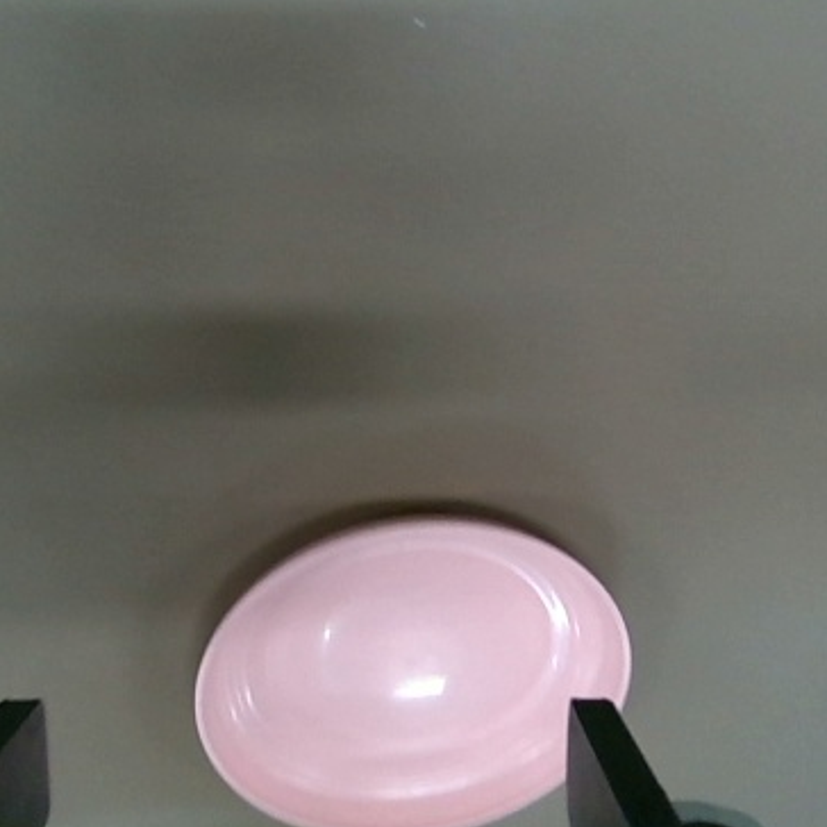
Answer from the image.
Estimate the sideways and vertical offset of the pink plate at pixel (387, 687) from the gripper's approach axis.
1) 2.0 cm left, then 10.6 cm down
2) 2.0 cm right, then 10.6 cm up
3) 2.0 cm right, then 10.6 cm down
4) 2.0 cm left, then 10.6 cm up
3
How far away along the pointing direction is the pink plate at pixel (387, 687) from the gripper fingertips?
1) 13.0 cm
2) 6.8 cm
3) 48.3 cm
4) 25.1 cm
4
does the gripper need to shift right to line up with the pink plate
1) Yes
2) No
1
